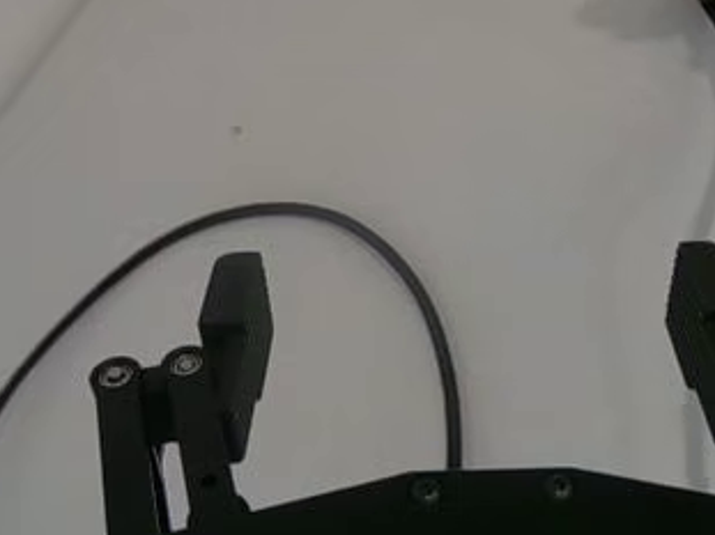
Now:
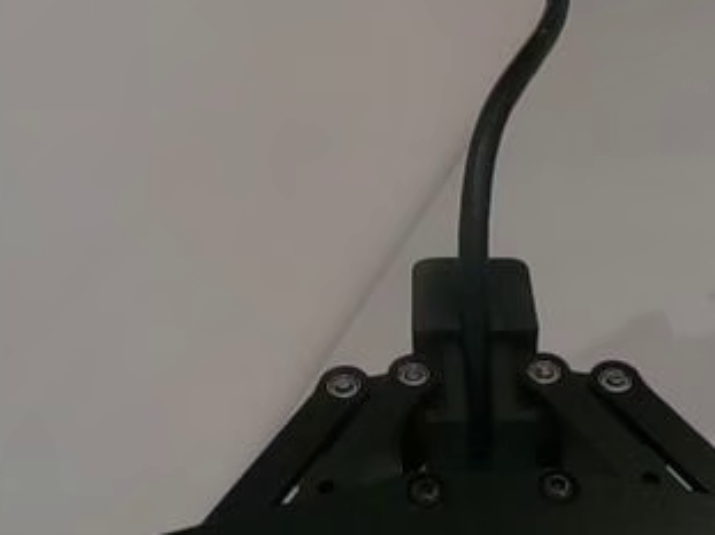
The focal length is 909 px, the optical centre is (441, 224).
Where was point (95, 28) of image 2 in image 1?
out of view
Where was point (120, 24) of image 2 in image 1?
out of view
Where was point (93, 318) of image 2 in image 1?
out of view
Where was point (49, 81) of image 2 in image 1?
out of view
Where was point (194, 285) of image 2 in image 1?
out of view
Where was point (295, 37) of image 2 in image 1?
out of view
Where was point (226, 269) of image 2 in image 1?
out of view
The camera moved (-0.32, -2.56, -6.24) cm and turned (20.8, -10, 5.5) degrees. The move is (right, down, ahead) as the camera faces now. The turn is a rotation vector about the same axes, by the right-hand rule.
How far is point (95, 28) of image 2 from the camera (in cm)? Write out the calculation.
In image 1: out of view, so can't triangulate
Depth by eye ≈ 52.5 cm
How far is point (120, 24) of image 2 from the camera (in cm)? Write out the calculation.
In image 1: out of view, so can't triangulate
Depth by eye ≈ 53.7 cm
